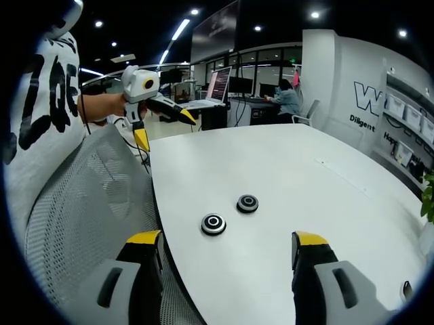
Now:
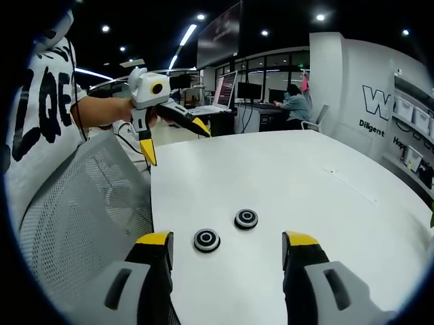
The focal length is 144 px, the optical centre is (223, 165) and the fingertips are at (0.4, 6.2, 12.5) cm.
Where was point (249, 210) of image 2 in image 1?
[250, 196]
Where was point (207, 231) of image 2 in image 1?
[214, 215]
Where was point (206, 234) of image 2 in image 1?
[213, 218]
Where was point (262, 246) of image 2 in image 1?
[264, 229]
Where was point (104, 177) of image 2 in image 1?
[107, 170]
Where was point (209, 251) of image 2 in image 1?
[216, 234]
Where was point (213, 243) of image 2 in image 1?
[220, 226]
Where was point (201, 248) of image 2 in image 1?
[209, 231]
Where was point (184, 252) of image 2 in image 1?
[193, 236]
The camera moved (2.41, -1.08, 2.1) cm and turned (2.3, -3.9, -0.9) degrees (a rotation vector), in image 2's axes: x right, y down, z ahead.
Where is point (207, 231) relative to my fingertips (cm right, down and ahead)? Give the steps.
Match in image 1: (214, 215)
Lens distortion: small
Corrected for the turn = (214, 215) rotated by (-2.3, 3.9, 0.9) degrees = (223, 221)
Shift in x = 223 − 207 = 16 px
Pixels from centre = 223 − 223 = 0 px
Depth = (focal length × move right − pixels from centre × move ahead) ÷ shift = (144 × 2.41 − 0 × 2.1) ÷ 16 = (347.04 − 0) ÷ 16 = 347.04 ÷ 16 = 21.7 cm
Right of the camera ≈ -2.6 cm
Down from the camera ≈ 10.7 cm
From the fingertips = (right, down, depth) − fingertips = (-2.6, 10.7, 21.7) − (0.4, 6.2, 12.5) = (-3.0, 4.5, 9.2) cm
If I closed now, would that point be between the fingertips? no
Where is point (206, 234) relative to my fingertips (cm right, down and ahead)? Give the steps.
Match in image 1: (213, 218)
Lens distortion: too large to triangulate
Estimated depth ≈ 21.6 cm
Right of the camera ≈ -2.8 cm
Down from the camera ≈ 11.3 cm
From the fingertips = (right, down, depth) − fingertips = (-2.8, 11.3, 21.6) − (0.4, 6.2, 12.5) = (-3.2, 5.1, 9.1) cm
If I closed now, would that point be between the fingertips? no
